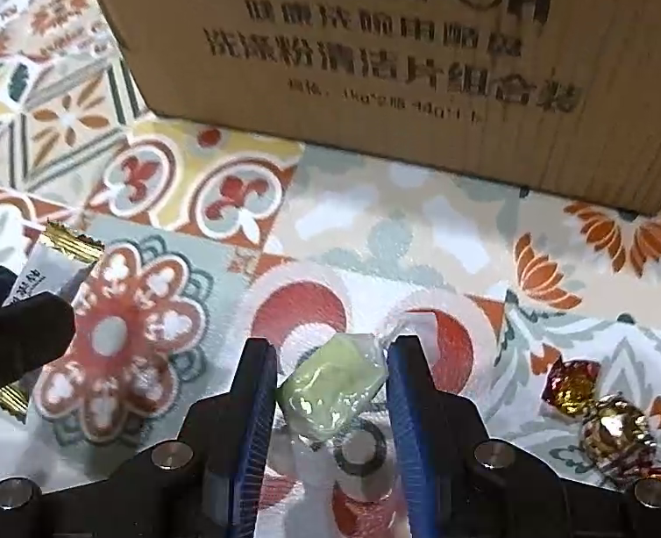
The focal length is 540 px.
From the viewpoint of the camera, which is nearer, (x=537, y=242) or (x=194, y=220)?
(x=537, y=242)

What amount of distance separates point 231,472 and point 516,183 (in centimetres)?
16.1

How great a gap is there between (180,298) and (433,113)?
0.11m

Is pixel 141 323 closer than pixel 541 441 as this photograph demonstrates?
No

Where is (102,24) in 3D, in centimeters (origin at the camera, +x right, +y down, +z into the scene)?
(-14.8, -15.4, 29.9)

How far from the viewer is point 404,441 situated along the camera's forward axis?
94 millimetres

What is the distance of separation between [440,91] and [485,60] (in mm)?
21

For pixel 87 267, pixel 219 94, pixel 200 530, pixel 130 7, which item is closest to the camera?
pixel 200 530

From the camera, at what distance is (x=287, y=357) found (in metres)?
0.18

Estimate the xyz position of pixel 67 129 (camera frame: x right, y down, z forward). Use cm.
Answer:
(-13.8, -7.0, 25.2)

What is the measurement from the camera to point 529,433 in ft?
0.52

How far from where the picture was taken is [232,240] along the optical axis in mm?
206

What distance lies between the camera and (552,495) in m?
0.07

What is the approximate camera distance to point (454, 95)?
167 millimetres

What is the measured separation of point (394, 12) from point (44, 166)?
0.19m

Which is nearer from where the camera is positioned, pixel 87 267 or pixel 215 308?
pixel 87 267

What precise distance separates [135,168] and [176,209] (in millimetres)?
35

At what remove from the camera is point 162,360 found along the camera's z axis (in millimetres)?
185

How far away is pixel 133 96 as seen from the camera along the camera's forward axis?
10.13 inches

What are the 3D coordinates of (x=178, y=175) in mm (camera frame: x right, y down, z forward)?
(-66, -39, 225)

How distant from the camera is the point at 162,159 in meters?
0.23

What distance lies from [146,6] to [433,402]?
6.61 inches

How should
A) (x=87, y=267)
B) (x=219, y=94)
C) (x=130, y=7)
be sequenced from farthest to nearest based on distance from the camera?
(x=219, y=94), (x=130, y=7), (x=87, y=267)
